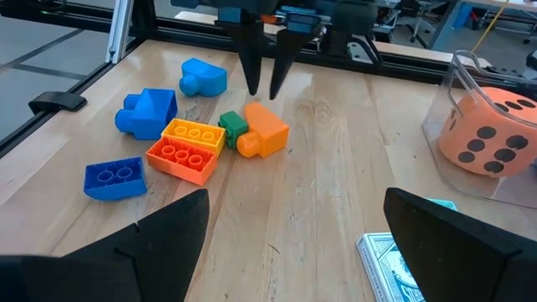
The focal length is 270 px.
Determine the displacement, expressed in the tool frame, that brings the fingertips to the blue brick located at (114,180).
left by 0.152 m / down by 0.055 m / forward by 0.124 m
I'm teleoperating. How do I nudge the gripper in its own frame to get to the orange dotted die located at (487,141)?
right by 0.232 m / down by 0.037 m / forward by 0.188 m
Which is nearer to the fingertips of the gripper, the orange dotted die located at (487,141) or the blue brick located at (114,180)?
blue brick
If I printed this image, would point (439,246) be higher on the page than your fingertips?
no
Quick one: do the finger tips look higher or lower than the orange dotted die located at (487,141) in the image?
lower
